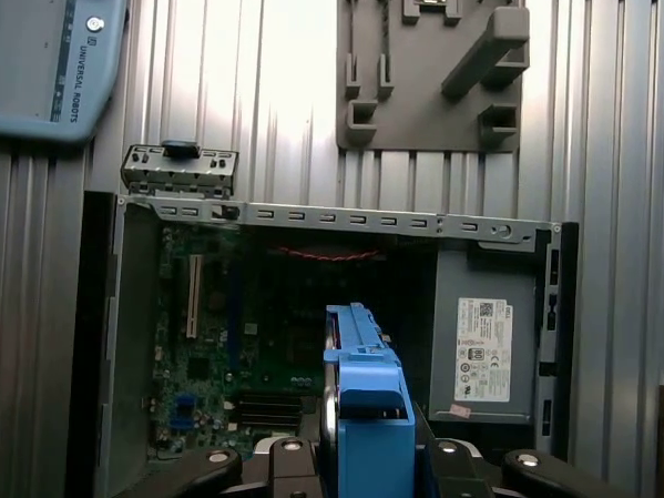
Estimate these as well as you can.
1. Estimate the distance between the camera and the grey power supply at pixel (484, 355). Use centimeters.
33.4 centimeters.
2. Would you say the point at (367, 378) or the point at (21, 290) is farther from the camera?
The point at (21, 290).
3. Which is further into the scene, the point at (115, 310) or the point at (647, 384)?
The point at (647, 384).
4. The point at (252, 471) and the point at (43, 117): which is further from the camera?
The point at (43, 117).
